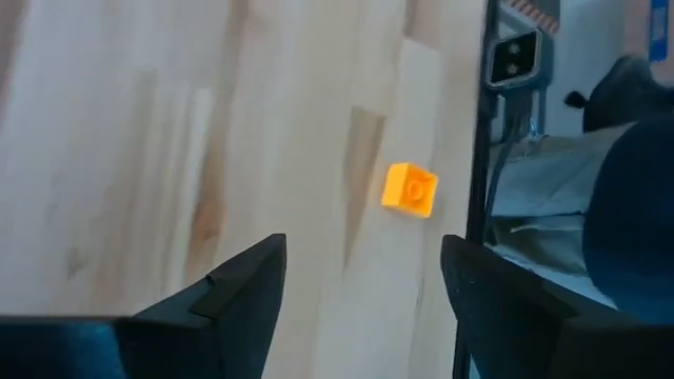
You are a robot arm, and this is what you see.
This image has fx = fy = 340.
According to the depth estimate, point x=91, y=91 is 17.2 centimetres from the camera.
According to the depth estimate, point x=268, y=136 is 21.9 centimetres from the camera.
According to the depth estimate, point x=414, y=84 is 28.2 centimetres from the camera.
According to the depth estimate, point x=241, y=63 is 21.1 centimetres from the camera.
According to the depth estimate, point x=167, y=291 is 19.1 centimetres from the camera.
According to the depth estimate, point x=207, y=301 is 6.3 centimetres from the camera.
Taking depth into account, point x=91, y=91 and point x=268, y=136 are 9.5 centimetres apart.
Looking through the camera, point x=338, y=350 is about 24.6 centimetres away.
